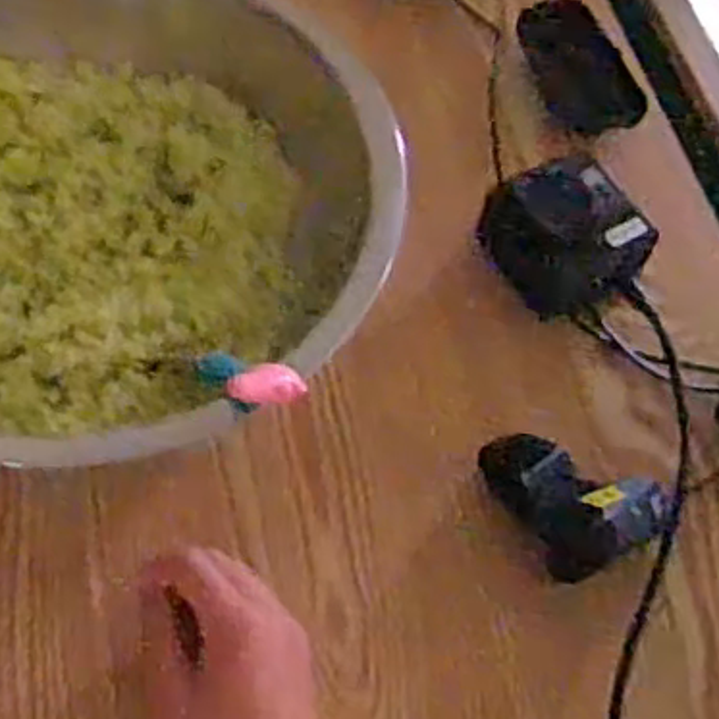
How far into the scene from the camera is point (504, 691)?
54.6 cm

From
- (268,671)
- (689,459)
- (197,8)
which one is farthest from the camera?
(197,8)

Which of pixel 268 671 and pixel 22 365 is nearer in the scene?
pixel 268 671

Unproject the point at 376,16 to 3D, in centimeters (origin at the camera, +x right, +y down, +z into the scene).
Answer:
(1.2, -24.3, 76.0)

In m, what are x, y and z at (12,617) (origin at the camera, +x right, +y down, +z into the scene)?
(-0.174, 0.129, 0.538)

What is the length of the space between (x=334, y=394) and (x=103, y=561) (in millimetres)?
161

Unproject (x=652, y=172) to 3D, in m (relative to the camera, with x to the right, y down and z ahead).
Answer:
(0.192, -0.124, 0.727)

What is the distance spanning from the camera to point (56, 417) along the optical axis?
21.50 inches

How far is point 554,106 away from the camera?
756 millimetres

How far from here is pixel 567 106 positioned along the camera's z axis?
0.751 meters

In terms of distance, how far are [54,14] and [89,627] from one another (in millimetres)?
380

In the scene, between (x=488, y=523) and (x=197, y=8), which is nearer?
(x=488, y=523)

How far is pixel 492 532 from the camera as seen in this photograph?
580 mm

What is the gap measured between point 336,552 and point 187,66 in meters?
0.322

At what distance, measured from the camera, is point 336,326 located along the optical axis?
54.5 centimetres

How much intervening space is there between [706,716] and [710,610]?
0.052m

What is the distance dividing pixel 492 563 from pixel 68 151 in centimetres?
34.5

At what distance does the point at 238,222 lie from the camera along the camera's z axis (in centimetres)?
63.3

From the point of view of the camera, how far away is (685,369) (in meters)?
0.626

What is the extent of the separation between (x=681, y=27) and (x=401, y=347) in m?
0.375

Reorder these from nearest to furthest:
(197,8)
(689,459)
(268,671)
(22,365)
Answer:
(268,671), (22,365), (689,459), (197,8)

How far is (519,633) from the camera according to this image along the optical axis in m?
0.554

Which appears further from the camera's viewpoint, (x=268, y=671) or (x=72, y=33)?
(x=72, y=33)
